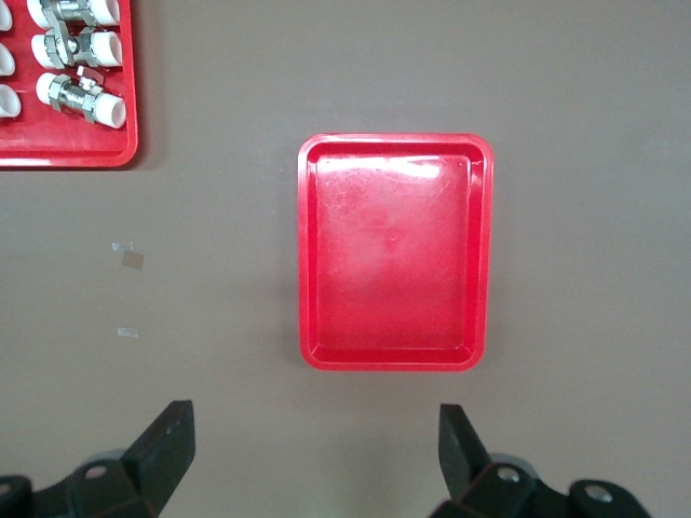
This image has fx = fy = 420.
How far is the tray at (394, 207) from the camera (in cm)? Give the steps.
True size ≈ 32.9 cm
Edge pixels: (395, 134), (395, 369)
Size in the image = 369 − 134 = 235 px
Depth = focal length × true size / size in the image = 420 × 32.9 / 235 = 58.8 cm
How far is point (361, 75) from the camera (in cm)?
57.5
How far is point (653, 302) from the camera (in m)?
0.611
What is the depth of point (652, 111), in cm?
57.4
